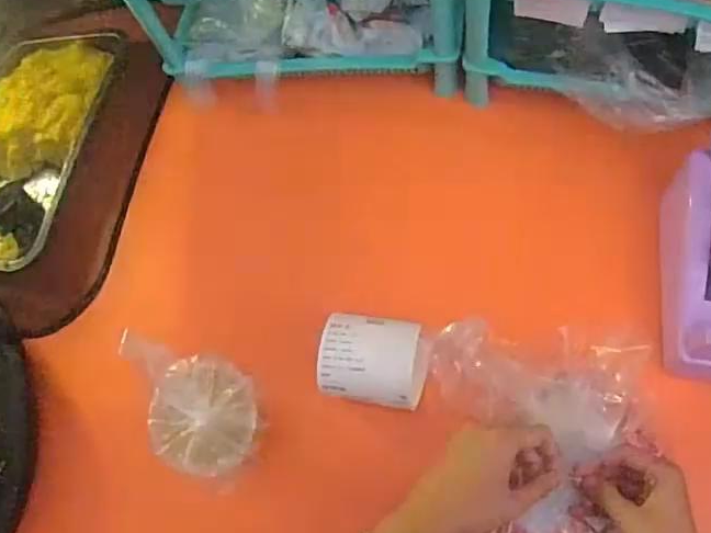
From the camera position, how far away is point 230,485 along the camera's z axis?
62.8 cm

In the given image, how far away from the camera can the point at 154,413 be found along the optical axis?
0.507 metres

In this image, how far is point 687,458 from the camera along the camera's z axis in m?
0.536

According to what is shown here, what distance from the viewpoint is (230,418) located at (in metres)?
0.490

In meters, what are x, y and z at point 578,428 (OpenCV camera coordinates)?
(0.163, 0.116, 0.464)

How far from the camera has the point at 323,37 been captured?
638 mm

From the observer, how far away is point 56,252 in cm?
64.9

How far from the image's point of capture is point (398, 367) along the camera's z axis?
53.8 centimetres

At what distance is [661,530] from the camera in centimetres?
39.4

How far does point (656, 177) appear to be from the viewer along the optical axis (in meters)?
0.625
